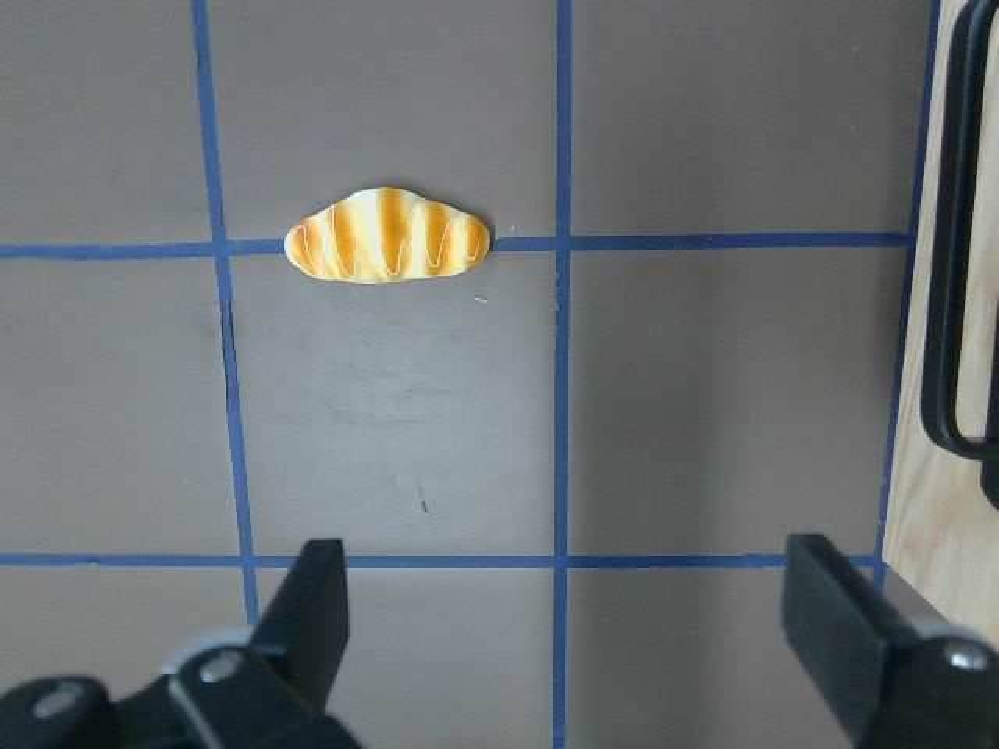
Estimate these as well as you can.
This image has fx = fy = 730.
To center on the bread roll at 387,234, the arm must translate left.
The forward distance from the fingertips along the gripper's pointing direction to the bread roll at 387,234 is 0.33 m.
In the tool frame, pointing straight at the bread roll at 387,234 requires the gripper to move up.
